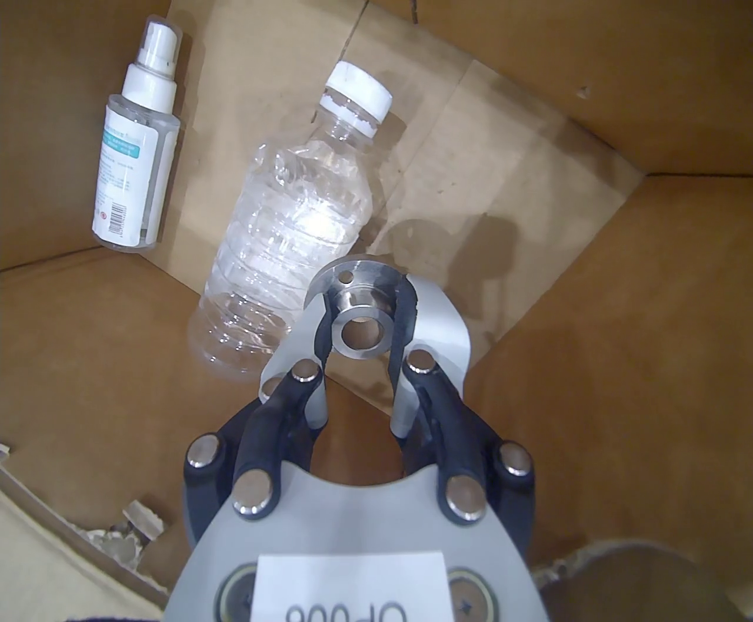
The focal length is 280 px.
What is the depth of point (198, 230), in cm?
20.9
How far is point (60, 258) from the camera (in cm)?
18.4
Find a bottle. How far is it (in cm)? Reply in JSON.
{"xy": [287, 235], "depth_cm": 14.5}
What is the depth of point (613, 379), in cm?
9.8
